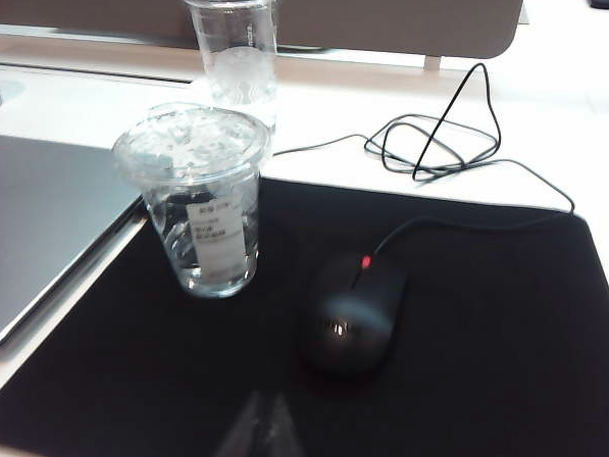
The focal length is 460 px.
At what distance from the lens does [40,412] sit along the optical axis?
0.262 metres

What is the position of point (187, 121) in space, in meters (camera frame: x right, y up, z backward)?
(-0.075, 0.068, -0.299)

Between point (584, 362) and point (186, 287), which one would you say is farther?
point (186, 287)

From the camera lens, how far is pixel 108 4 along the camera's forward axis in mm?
761

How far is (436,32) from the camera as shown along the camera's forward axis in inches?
25.01

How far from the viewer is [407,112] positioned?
1.853 ft

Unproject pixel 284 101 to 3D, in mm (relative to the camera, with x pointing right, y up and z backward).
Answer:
(-26, 164, -602)

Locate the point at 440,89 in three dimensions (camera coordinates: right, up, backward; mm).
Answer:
(181, 186, -619)

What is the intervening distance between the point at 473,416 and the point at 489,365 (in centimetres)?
3.7

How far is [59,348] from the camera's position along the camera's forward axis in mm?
297

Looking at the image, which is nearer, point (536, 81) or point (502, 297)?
point (502, 297)

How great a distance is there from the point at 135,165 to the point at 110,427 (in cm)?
14.5

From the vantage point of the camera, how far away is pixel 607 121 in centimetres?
53.1

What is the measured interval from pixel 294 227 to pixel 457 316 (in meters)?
0.149

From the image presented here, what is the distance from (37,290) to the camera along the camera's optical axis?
0.316m

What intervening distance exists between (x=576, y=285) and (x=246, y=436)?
316 millimetres

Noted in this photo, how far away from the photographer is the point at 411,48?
2.163 ft

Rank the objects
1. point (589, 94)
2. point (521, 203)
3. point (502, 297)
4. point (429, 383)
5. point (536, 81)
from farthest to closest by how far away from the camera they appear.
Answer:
1. point (536, 81)
2. point (589, 94)
3. point (521, 203)
4. point (502, 297)
5. point (429, 383)

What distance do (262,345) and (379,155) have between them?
0.872 feet

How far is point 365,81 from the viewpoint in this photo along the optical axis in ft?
2.129

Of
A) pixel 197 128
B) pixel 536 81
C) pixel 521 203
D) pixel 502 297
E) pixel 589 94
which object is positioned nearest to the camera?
pixel 197 128

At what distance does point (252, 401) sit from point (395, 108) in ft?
1.389

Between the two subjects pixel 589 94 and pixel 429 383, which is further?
pixel 589 94
